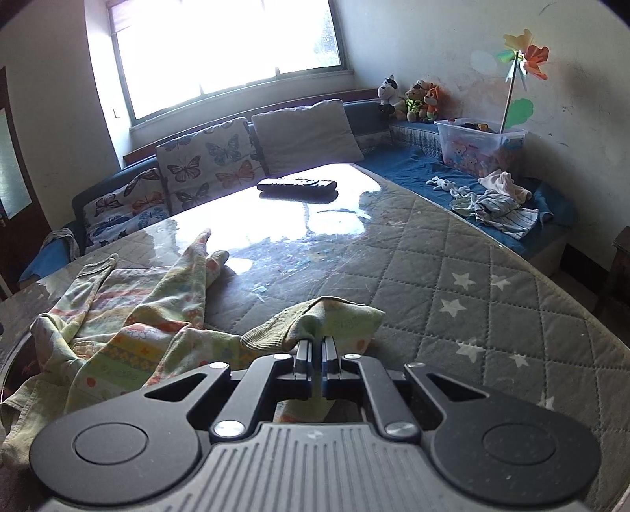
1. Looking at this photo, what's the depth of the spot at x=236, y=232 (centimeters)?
41.5 cm
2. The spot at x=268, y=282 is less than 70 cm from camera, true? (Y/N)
Y
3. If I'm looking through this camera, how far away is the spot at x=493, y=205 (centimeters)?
85.8 cm
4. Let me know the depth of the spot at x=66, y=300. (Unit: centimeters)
36.2 cm
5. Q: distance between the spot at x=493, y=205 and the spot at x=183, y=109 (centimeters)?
234.1 cm
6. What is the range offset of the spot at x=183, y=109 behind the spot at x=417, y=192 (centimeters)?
84.8 cm
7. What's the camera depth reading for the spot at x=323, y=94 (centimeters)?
226.3 cm
